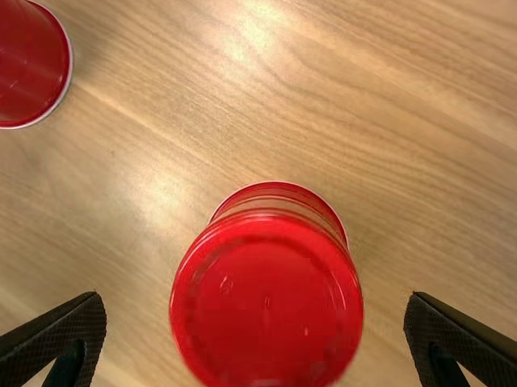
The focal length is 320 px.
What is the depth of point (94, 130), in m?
0.223
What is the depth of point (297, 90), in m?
0.210
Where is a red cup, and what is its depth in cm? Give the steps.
Pixel: (266, 306)
Endpoints: (174, 284), (359, 284)
Size in the image = 359 - 174 = 185 px
Actual size ≈ 5.8 cm
Depth = focal length × actual size / size in the image = 320 × 5.8 / 185 = 10.0 cm
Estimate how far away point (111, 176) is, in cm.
22.2
